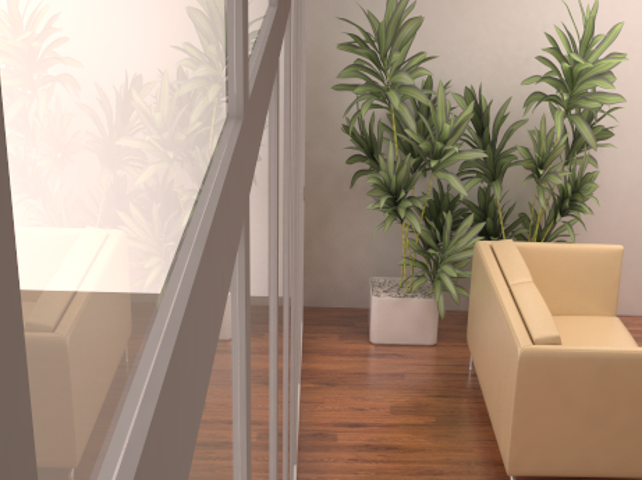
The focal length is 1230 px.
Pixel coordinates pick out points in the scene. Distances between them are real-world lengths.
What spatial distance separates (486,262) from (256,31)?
206 inches

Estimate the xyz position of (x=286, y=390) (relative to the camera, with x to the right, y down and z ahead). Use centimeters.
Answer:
(-10, 42, 350)

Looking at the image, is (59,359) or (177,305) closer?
(59,359)

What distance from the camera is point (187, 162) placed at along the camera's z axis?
769mm

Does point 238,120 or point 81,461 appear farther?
point 238,120

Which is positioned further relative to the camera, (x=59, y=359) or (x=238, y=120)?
(x=238, y=120)

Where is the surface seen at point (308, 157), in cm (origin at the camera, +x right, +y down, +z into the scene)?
(-7, -51, 815)

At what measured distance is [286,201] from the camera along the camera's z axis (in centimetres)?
329

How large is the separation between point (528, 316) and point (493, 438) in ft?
2.98

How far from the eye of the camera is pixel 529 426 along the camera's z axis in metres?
5.56

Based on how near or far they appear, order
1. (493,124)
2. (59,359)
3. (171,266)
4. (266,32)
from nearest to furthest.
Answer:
(59,359)
(171,266)
(266,32)
(493,124)

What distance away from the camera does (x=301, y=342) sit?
739 cm

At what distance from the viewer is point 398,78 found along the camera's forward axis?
7.17 metres

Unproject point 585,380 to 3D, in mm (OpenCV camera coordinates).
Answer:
(1197, 624, 5501)

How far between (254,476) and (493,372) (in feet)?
15.2

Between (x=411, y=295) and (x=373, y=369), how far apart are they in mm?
674

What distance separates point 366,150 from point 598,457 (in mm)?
2725

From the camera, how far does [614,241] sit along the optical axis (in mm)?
8292

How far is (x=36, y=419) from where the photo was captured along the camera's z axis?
350 mm

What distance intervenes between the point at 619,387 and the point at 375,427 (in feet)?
4.95

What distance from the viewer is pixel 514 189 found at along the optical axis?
8.20m

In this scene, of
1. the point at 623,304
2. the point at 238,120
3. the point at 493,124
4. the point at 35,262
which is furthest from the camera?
the point at 623,304

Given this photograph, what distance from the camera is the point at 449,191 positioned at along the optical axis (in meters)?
8.20
